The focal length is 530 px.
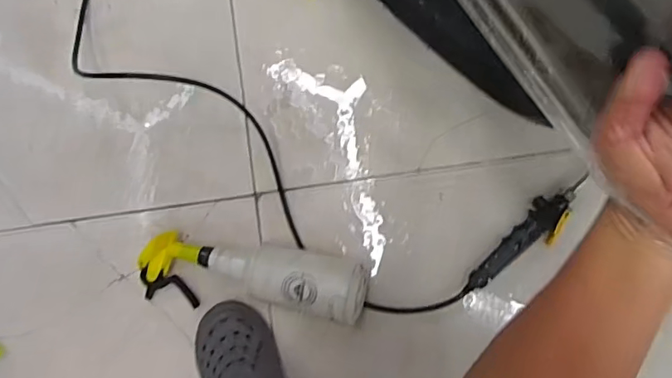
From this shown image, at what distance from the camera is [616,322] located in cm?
33.3

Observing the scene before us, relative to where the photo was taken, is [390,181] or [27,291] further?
[27,291]

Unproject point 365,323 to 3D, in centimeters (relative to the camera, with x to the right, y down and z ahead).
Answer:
(4.4, 19.9, 78.6)

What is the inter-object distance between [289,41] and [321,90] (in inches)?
3.64

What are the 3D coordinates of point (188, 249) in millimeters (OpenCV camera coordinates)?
(-226, 94, 815)

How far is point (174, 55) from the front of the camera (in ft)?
2.78

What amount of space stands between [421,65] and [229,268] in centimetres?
41.6

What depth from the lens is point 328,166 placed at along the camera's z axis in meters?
0.81

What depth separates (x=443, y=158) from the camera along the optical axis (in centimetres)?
77.5

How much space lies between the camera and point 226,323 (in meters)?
0.77

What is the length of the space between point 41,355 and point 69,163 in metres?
0.34

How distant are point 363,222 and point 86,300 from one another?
488 mm

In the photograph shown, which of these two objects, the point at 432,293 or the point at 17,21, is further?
the point at 17,21

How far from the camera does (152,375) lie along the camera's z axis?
849mm

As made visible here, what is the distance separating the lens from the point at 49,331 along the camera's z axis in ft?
2.98

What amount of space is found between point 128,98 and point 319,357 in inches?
20.35

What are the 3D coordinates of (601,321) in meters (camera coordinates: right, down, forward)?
(0.168, 0.084, 0.336)

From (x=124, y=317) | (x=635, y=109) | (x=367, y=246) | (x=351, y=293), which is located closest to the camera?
(x=635, y=109)

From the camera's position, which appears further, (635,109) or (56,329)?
(56,329)

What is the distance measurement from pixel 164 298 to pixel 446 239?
1.470 feet

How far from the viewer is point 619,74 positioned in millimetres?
284

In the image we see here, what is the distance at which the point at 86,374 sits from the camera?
0.89 metres

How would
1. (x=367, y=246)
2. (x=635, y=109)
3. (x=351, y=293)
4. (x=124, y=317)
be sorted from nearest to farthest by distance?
(x=635, y=109) → (x=351, y=293) → (x=367, y=246) → (x=124, y=317)
